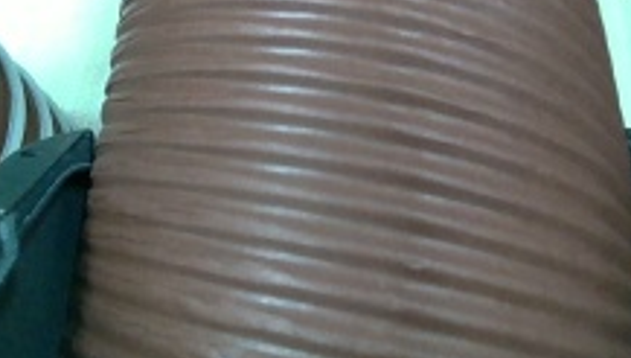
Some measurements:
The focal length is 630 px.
Q: How far does the camera sit from the ribbed cup seen at [373, 135]?
A: Approximately 0.060 meters.
Q: How far does the camera sit from the surface at [39, 327]?
A: Approximately 0.070 meters.
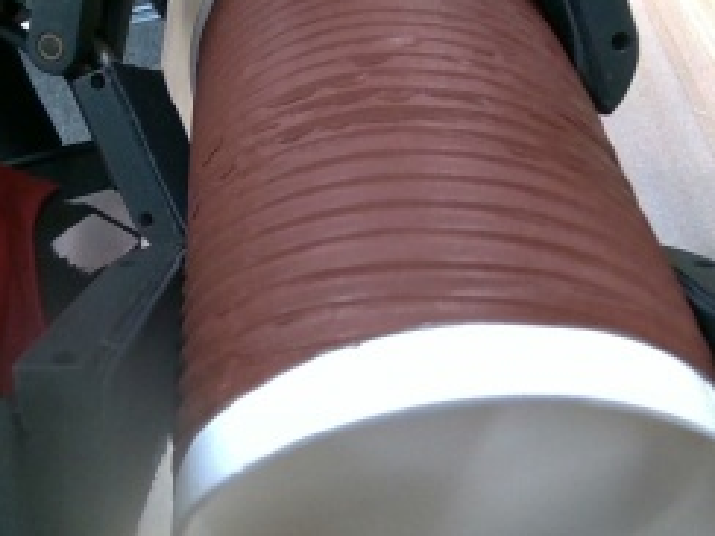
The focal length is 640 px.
Q: How far does the camera sit from the cup seen at [420, 256]?
A: Approximately 0.058 meters.
Q: How far does the camera sit from the surface at [584, 478]?
A: Approximately 0.061 meters.
